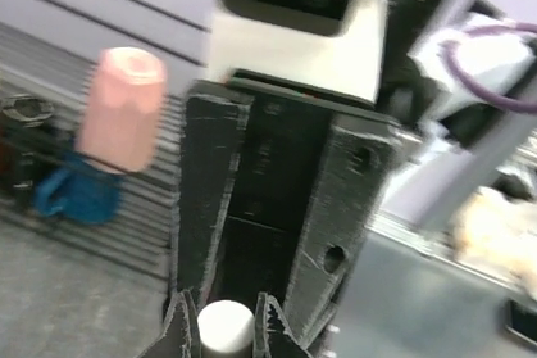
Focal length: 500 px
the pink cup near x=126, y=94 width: 3.1 in.
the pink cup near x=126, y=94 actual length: 4.9 in.
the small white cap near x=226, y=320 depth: 4.7 in.
